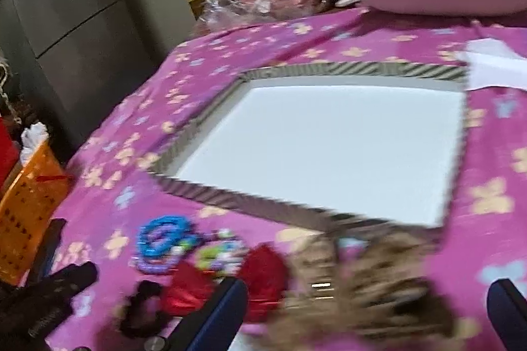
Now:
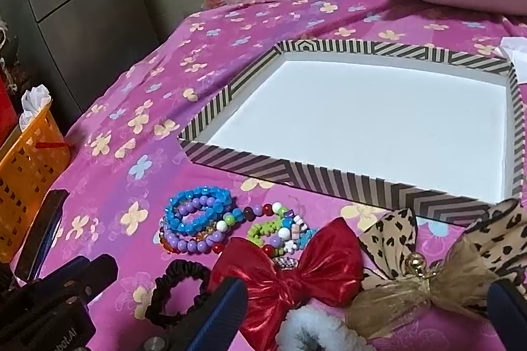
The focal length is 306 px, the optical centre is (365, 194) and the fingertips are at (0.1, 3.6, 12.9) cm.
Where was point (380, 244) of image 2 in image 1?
[302, 266]
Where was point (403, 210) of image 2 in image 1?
[331, 232]
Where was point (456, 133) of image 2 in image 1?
[401, 149]
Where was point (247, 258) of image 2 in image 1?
[192, 279]
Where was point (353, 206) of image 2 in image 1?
[289, 229]
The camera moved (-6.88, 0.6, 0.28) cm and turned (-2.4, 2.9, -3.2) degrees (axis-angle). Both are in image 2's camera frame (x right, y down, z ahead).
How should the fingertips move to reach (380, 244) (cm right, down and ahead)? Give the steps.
Same point in image 1: (302, 266)
Lens distortion: small
Corrected for the turn = (302, 266) rotated by (2.4, -2.9, 3.2) degrees = (283, 249)
Disparity in x = 283 − 380 = -97 px
Pixels from centre = 283 − 365 = -82 px
Depth = (focal length × move right − pixels from centre × move ahead) ÷ disparity = (306 × (-6.88) − (-82) × 0.28) ÷ (-97) = (-2105.28 − (-22.96)) ÷ (-97) = -2082.32 ÷ (-97) = 21.5 cm
Right of the camera = (x − centre x) × depth ÷ focal length = (380 − 365) × 21.5 ÷ 306 = 1.1 cm
Down from the camera = (y − centre y) × depth ÷ focal length = (244 − 194) × 21.5 ÷ 306 = 3.5 cm
Offset = (right, down, depth) − fingertips = (1.1, 3.5, 21.5) − (0.1, 3.6, 12.9) = (1.0, -0.1, 8.6) cm
Between the fingers? no
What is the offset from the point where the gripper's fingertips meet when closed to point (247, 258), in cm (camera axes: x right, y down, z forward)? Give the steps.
Same point in image 1: (192, 279)
Lens distortion: too large to triangulate
Estimated depth ≈ 19.9 cm
Right of the camera ≈ -8.2 cm
Down from the camera ≈ 4.4 cm
Offset = (right, down, depth) − fingertips = (-8.2, 4.4, 19.9) − (0.1, 3.6, 12.9) = (-8.3, 0.8, 7.0) cm
Between the fingers? no
